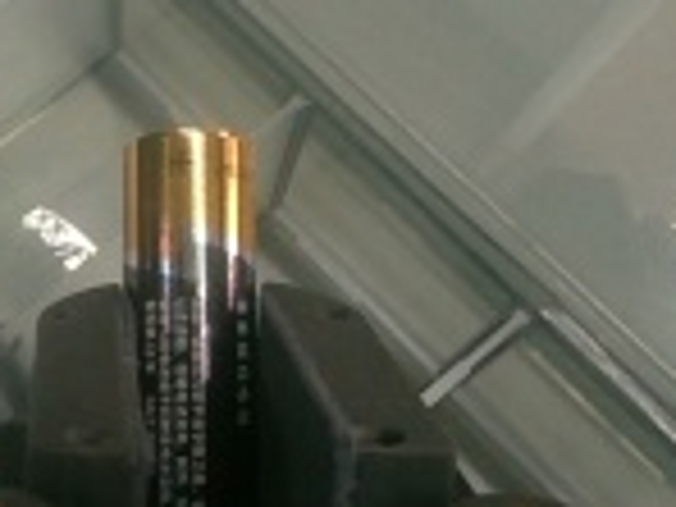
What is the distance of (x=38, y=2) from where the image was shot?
17.2 cm

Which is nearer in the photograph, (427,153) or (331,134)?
(331,134)

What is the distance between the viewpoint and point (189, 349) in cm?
10.5

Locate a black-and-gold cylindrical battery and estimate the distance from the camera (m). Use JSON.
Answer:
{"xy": [184, 381], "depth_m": 0.103}

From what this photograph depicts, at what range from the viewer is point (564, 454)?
193 mm

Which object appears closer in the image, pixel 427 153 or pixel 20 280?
pixel 20 280

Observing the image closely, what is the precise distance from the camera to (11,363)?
0.481 feet

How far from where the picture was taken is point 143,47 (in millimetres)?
208

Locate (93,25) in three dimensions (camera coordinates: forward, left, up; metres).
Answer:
(0.192, 0.048, 0.045)

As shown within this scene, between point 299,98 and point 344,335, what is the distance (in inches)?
3.00

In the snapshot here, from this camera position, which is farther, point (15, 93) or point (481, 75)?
point (481, 75)

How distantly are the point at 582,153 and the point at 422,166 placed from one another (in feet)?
0.11

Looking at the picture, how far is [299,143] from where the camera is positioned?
0.18 metres

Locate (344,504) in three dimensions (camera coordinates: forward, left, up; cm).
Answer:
(7.6, 0.0, -1.9)

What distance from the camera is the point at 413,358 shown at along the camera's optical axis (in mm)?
194

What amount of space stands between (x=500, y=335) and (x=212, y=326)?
6.3 centimetres

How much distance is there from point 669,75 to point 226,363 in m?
0.15

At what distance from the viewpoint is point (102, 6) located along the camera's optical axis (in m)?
0.19
